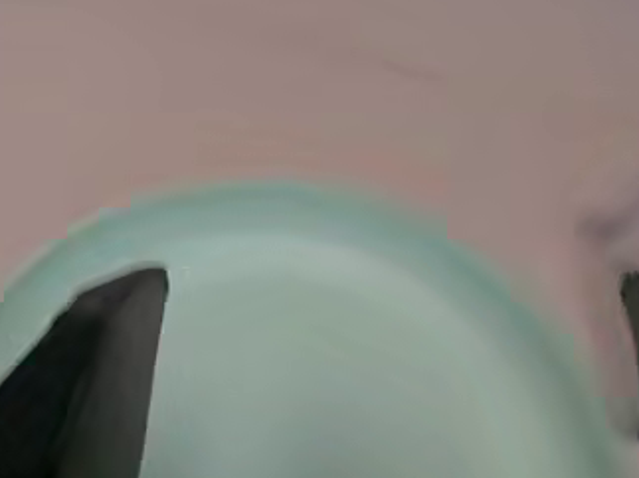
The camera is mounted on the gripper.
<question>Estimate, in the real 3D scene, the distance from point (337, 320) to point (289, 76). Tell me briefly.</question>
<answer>The straight-line distance between point (337, 320) and point (289, 76) is 5.8 inches.</answer>
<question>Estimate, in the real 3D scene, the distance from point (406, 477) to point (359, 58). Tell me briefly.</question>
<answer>The straight-line distance between point (406, 477) and point (359, 58) is 8.8 inches.</answer>
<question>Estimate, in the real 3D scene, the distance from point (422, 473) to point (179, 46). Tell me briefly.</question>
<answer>The straight-line distance between point (422, 473) and point (179, 46) is 8.7 inches.</answer>
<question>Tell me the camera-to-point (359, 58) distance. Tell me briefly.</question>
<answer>The range from the camera to point (359, 58) is 15.2 inches.</answer>
